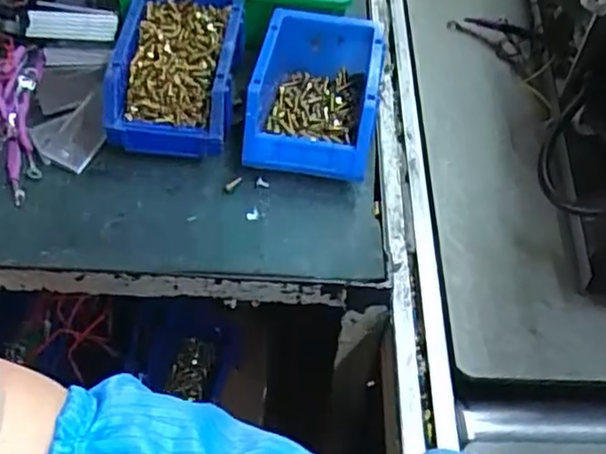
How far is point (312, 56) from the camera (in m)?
0.546
